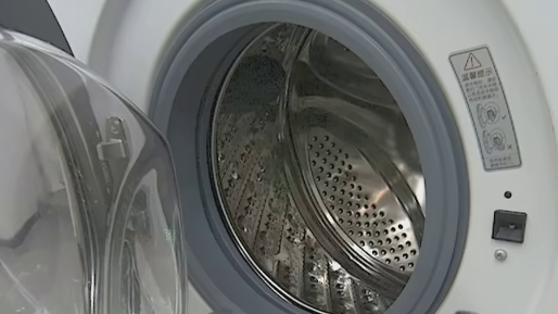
**Question:** Which is nearer to us in this shot, the surface at 504,17 or the surface at 297,200?
**Answer:** The surface at 504,17.

**Question:** Could you estimate how far the surface at 378,191 is from the camera (cm)?
**Answer:** About 77.2 centimeters.

**Question:** From where this photo was taken, how far away is the surface at 228,170 (cm)?
**Answer:** About 65.0 centimeters.

**Question:** How far off is the surface at 256,112 from whoever took this picture (cm)?
**Answer:** About 72.6 centimeters.

**Question:** Give the depth of the surface at 132,73 relative to the camera. In cm, please.
**Answer:** About 53.9 centimeters.

**Question:** How far is the surface at 451,228 from me, looking through this camera (cm)?
**Answer:** About 37.7 centimeters.

**Question:** Straight-line distance, the surface at 451,228 to the surface at 132,73 (cm)?
**Answer:** About 33.7 centimeters.

